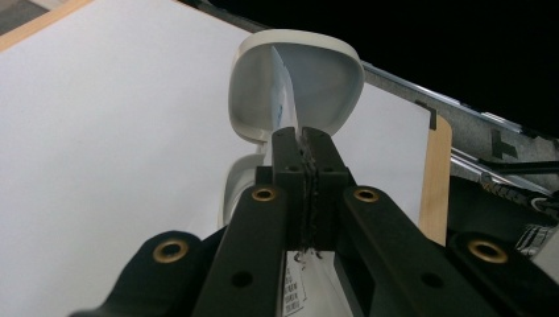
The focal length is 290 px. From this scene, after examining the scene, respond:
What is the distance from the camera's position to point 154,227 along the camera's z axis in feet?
0.827

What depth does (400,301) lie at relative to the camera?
0.162 ft

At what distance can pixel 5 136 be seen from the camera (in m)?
0.272

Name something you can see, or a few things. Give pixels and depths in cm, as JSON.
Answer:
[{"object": "bag", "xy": [284, 93], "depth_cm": 14.8}, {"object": "white rounded bowl", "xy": [330, 79], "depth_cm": 16.2}]

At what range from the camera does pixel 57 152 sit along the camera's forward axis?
0.273 metres

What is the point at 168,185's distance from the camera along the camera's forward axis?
0.276 meters

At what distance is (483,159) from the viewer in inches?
56.33

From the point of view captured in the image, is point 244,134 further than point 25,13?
No

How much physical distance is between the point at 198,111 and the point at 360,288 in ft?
0.978

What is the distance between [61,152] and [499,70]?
1.558 metres

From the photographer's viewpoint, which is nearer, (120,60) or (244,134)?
(244,134)

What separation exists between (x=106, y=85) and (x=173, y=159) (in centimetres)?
13.0

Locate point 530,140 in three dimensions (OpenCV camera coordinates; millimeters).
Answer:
(1416, -101, 1600)

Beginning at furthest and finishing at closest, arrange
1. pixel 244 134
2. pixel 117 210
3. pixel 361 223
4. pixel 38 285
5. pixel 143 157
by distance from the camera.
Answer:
pixel 143 157, pixel 117 210, pixel 38 285, pixel 244 134, pixel 361 223

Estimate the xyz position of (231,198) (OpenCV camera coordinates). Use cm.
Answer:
(-3.1, 2.6, 18.5)

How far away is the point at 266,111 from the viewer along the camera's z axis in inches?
7.06

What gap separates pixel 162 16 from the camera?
0.418 metres

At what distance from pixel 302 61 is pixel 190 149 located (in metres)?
0.190
